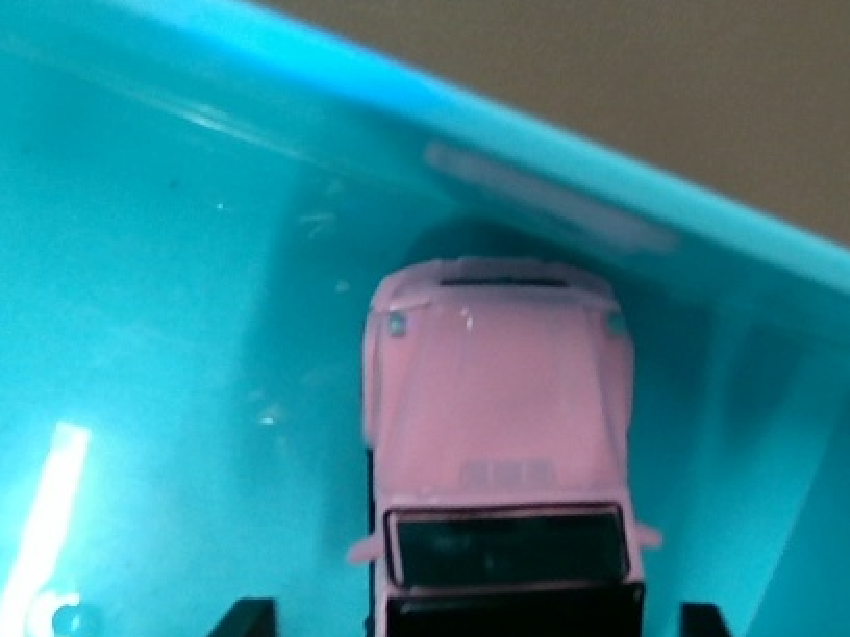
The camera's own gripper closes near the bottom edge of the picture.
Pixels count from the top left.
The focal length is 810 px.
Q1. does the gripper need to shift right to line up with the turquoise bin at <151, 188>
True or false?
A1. False.

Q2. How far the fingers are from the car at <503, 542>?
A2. 3.9cm.

